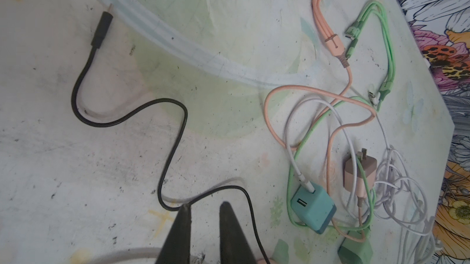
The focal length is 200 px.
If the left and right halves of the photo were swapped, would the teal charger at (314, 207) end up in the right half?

no

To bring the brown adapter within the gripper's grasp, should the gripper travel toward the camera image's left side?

no

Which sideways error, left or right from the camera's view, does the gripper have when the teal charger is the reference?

left

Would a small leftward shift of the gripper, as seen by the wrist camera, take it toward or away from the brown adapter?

away from

